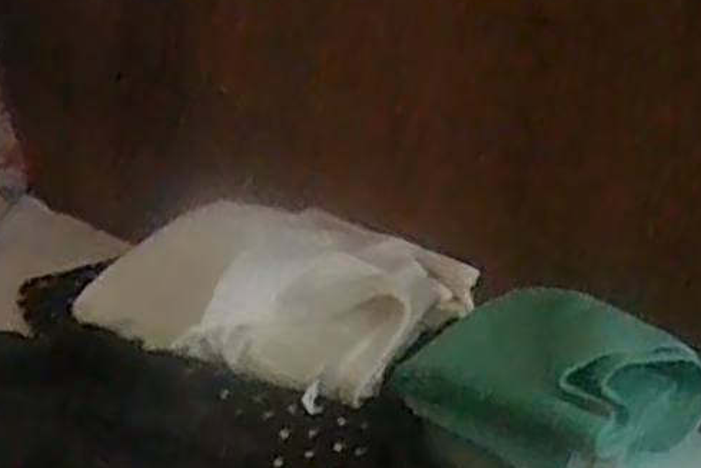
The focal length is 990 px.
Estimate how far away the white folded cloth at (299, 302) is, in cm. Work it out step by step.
Endpoints: (74, 315), (477, 272)
Actual span ~ 28.6 cm
Apparent span = sqrt((477 - 74)**2 + (315 - 272)**2) = 405 px
Distance = focal length * actual span / apparent span = 990 * 28.6 / 405 = 69.9 cm
